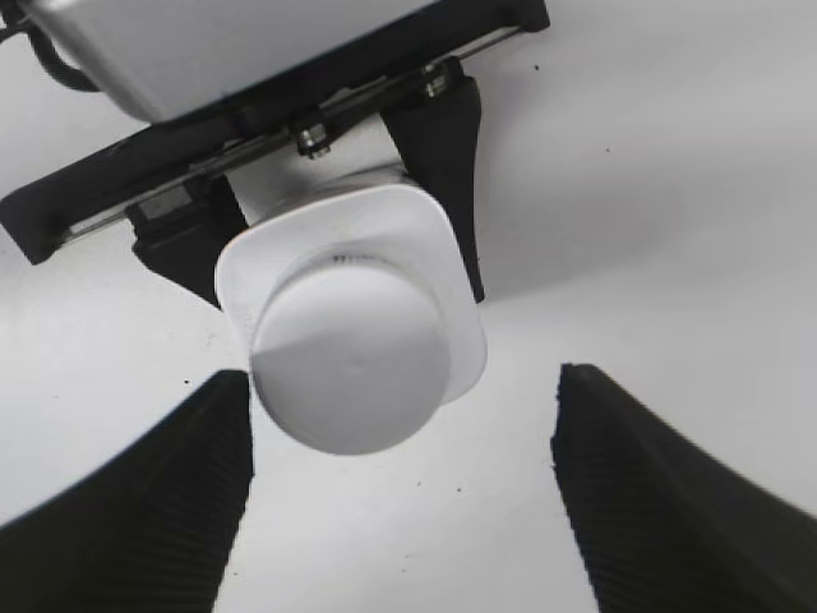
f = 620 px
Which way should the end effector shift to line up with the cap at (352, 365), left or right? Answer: left
